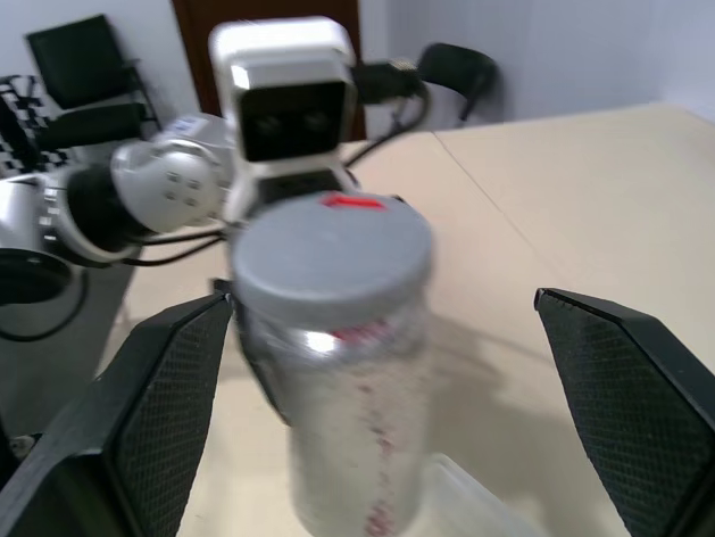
> how far between the lid at (332,257) and the spot at (52,180)
Use m. Return JSON.
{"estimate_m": 0.241}
> Depth reading at the spot at (141,379), in m? Return JSON.
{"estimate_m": 0.062}
> Which would the camera see as farther away: the lid at (332,257) or the spot at (52,180)? Return JSON.
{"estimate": "spot at (52,180)"}
> Length of the straight line joining the spot at (141,379) and the spot at (325,31), in m? Return JSON.
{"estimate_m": 0.135}
> What depth does the camera see the spot at (581,328) at, in m? Return JSON.
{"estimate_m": 0.084}
> farther from camera: the spot at (33,292) than the spot at (504,211)? Return JSON.
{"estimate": false}
> how far away is the spot at (610,455) from the camera in this shot
Use m. Return JSON.
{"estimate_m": 0.076}
